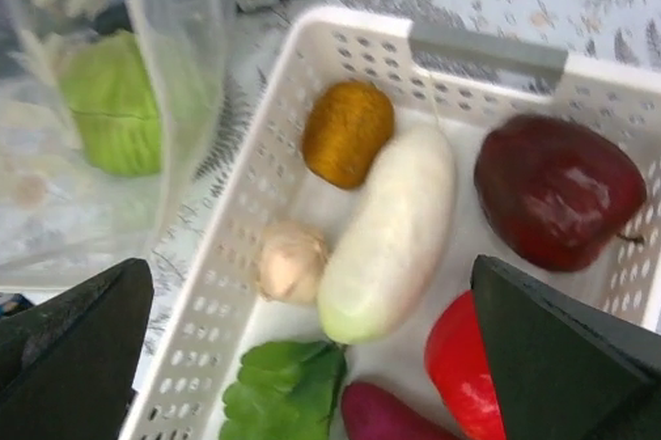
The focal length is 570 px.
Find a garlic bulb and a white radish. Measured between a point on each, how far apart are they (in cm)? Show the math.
Garlic bulb: pixel (293, 246), depth: about 32.4 cm
White radish: pixel (390, 248), depth: about 29.2 cm
Offset in the image plane: about 5.1 cm
Depth offset = 32.4 - 29.2 = 3.2 cm
Straight-line distance = sqrt(offset in the image plane^2 + depth offset^2) = sqrt(5.1^2 + 3.2^2) = 6.0 cm
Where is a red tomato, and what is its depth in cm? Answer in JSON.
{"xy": [456, 364], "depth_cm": 27.0}
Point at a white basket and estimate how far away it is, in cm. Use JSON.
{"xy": [640, 106], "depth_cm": 27.2}
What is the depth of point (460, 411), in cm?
26.7
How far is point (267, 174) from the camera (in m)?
0.325
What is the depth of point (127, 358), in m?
0.129
